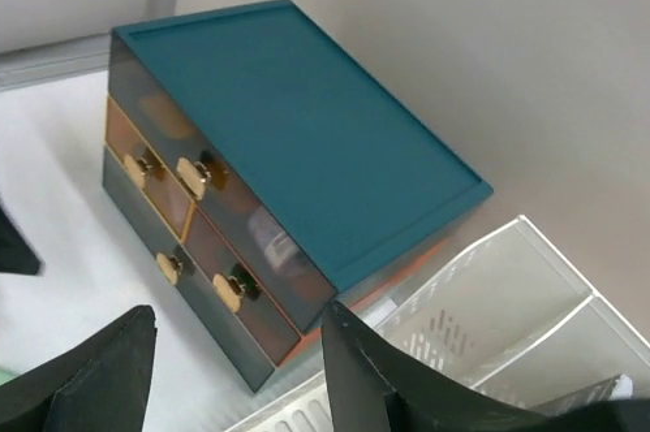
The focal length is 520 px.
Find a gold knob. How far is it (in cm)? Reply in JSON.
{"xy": [194, 173], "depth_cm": 44.3}
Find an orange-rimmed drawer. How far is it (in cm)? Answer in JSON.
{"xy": [151, 176], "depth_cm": 53.5}
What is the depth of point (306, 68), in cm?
52.8
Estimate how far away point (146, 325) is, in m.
0.134
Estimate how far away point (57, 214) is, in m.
0.619
